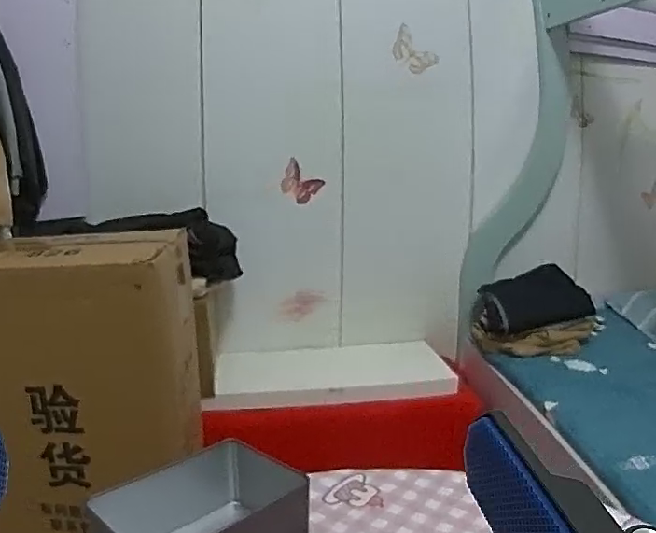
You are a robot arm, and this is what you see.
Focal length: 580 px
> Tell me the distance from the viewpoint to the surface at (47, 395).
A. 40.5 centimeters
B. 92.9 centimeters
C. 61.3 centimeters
B
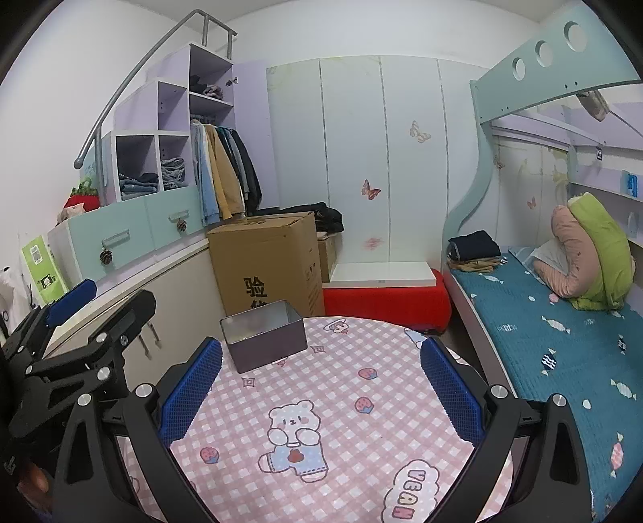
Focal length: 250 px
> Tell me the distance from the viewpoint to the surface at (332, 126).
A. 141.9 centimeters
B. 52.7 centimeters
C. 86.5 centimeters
A
